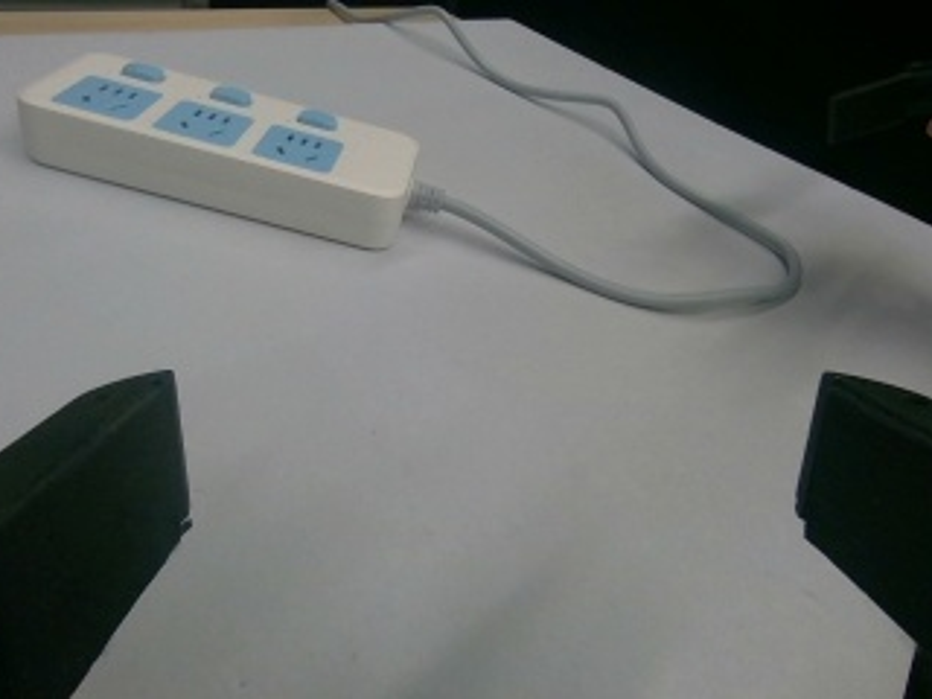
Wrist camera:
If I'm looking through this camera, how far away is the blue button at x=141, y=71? 11.6 inches, roughly.
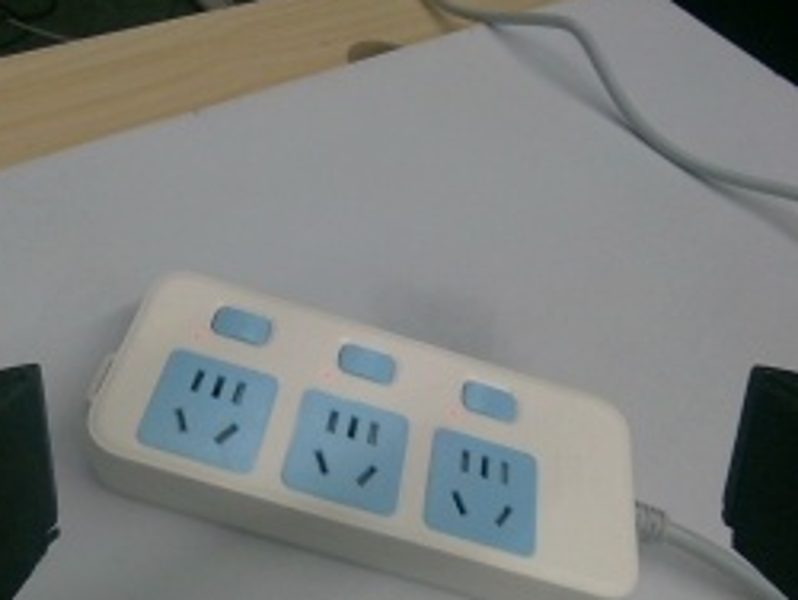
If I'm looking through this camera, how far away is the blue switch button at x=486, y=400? 8.9 inches, roughly.
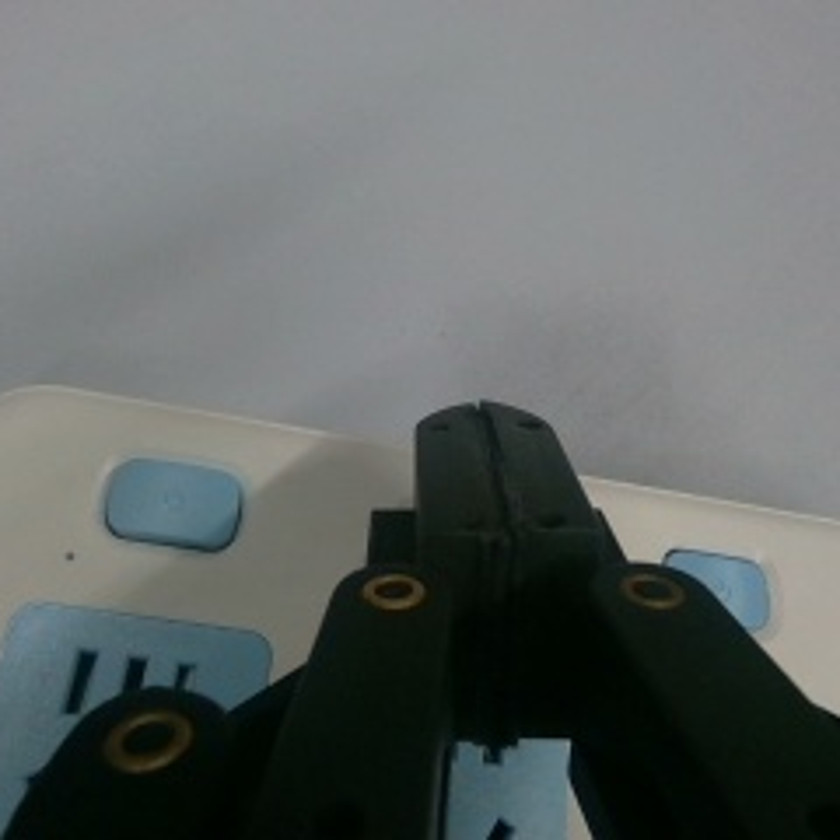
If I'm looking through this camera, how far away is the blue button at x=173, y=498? 4.2 inches, roughly.
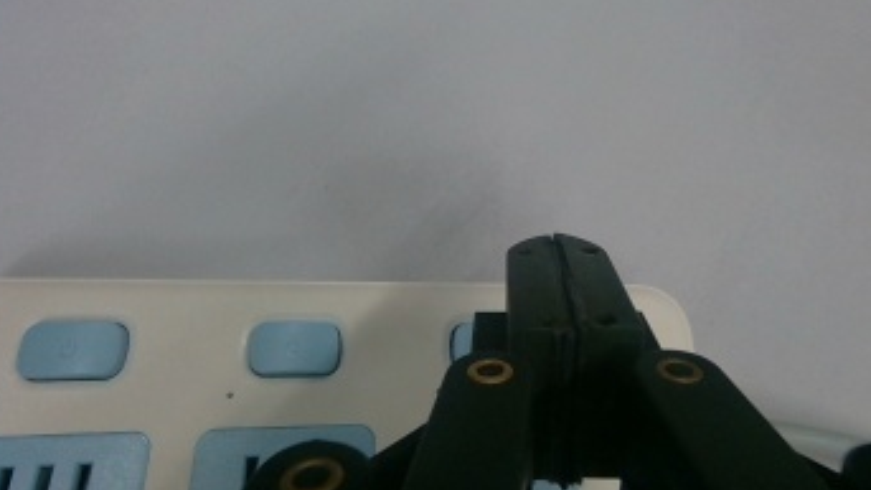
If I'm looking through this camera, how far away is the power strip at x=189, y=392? 4.3 inches, roughly.
